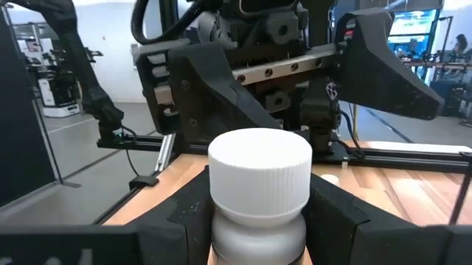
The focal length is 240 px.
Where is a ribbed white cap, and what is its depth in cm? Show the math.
Location: (259, 157)
Edges: (210, 177), (310, 177)
Span in the image = 310 - 210 = 100 px
True span ≈ 3.1 cm
Depth = focal length × true span / span in the image = 240 × 3.1 / 100 = 7.4 cm
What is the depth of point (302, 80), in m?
0.18
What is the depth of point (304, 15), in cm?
16.8
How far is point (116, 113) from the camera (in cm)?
69.1
